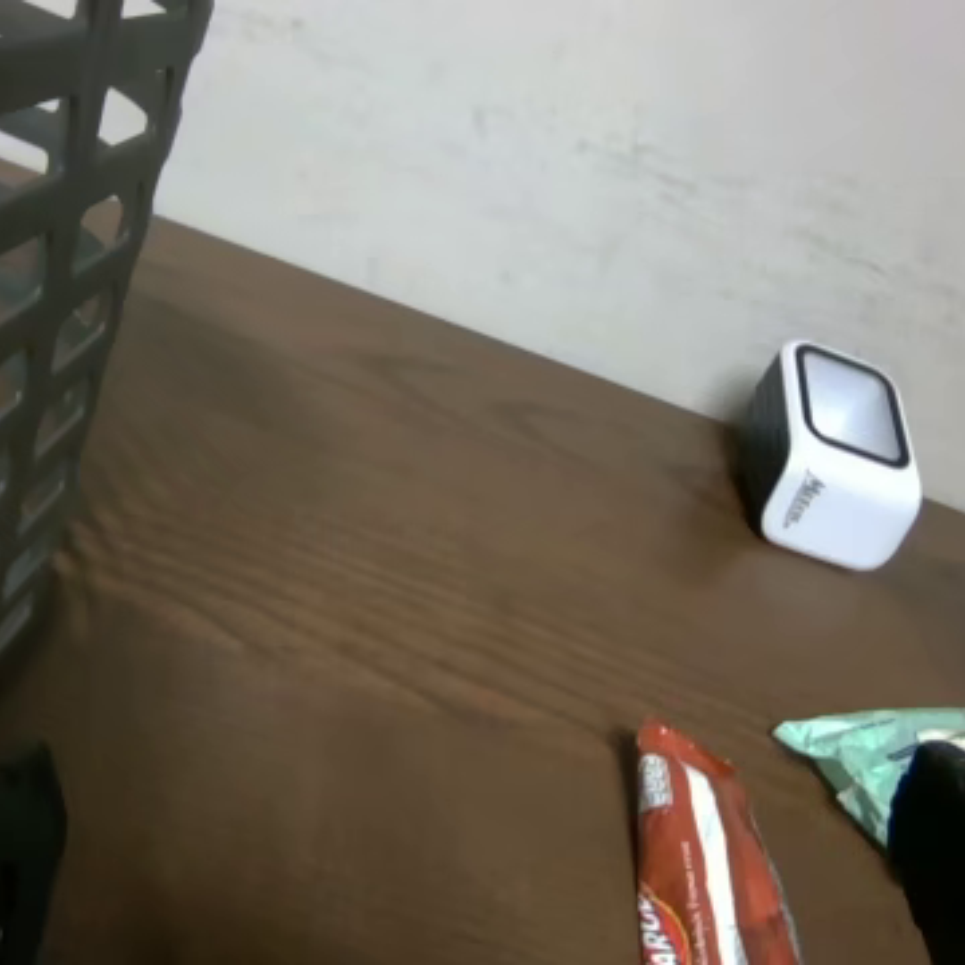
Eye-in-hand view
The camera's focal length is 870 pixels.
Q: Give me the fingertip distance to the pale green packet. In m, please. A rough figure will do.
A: about 0.32 m
